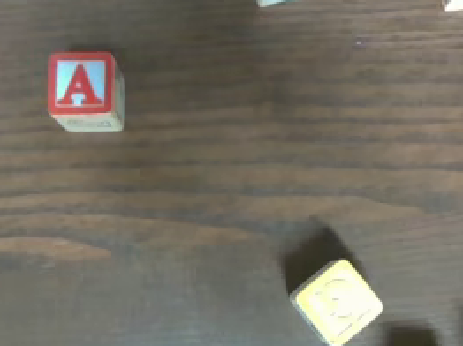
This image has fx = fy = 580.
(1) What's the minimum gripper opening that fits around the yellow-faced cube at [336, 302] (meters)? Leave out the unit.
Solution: 0.032
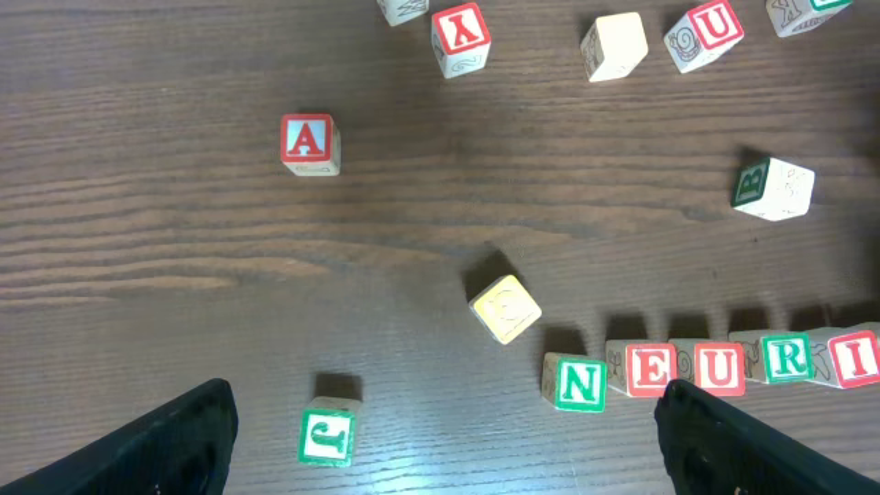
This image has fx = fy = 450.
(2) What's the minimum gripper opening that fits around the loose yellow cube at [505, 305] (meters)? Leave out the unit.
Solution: 0.032
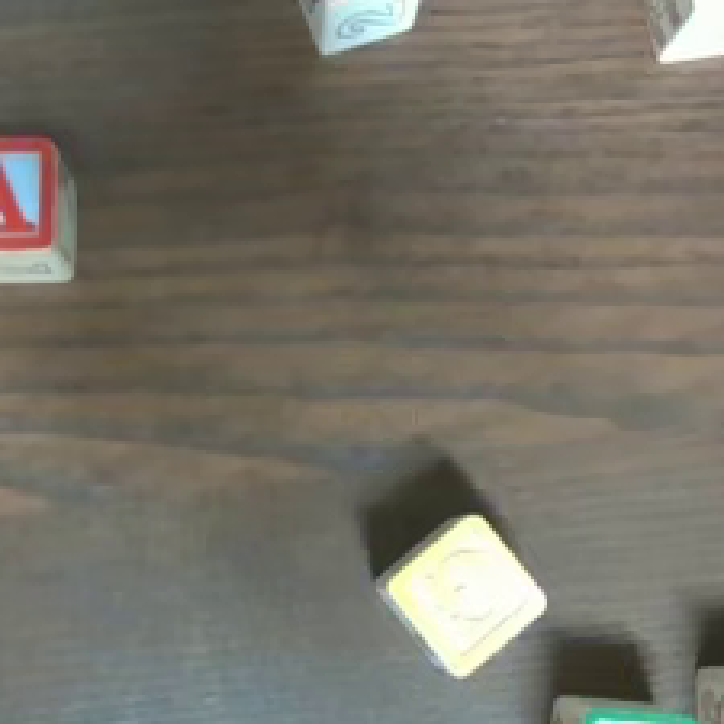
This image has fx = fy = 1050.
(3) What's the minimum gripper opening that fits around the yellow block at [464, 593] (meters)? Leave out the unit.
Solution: 0.033
